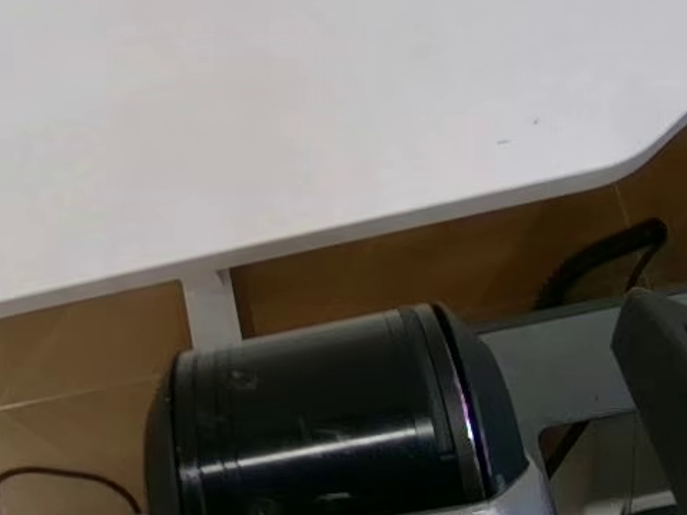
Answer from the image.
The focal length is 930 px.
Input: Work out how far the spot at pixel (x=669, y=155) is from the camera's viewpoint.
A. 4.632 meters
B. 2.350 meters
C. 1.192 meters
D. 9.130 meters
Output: C
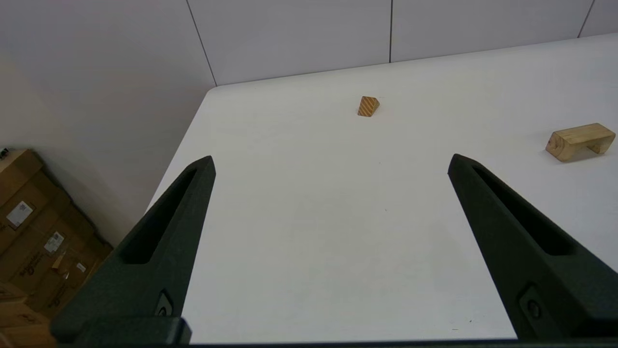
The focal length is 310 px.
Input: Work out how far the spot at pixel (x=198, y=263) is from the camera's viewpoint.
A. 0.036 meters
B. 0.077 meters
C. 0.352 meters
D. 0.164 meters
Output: C
